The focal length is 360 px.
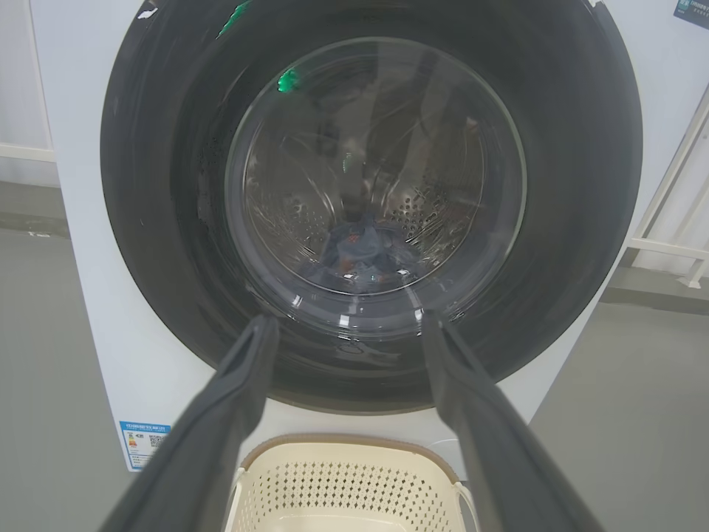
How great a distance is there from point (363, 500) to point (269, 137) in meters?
0.501

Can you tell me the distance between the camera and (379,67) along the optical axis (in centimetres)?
30.8

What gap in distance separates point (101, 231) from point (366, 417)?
1.240ft

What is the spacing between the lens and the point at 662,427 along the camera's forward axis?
76.6cm

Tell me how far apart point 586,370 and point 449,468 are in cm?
63.8

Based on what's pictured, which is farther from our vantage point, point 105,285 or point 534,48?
point 105,285

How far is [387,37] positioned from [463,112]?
3.91 inches

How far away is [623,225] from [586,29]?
17.6cm

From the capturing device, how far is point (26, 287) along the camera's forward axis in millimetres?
834

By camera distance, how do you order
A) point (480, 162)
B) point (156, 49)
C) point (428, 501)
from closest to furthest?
point (156, 49)
point (480, 162)
point (428, 501)

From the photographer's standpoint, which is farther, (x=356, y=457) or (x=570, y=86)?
(x=356, y=457)

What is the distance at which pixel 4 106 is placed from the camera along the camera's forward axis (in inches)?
34.27

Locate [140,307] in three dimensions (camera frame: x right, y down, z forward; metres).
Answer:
(-0.232, 0.046, 0.395)

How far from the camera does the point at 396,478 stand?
511mm

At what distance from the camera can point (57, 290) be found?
840 mm

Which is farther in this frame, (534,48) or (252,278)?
(252,278)

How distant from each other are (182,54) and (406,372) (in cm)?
36.4

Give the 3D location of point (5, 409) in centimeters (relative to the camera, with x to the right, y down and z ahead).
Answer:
(-57.7, 23.8, 58.4)

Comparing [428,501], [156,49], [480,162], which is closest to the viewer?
[156,49]

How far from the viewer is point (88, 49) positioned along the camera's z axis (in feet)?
0.879

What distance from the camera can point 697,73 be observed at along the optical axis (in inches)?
12.23

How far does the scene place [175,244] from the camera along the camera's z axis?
1.105 ft

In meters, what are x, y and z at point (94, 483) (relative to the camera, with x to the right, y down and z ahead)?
(-0.371, 0.311, 0.513)
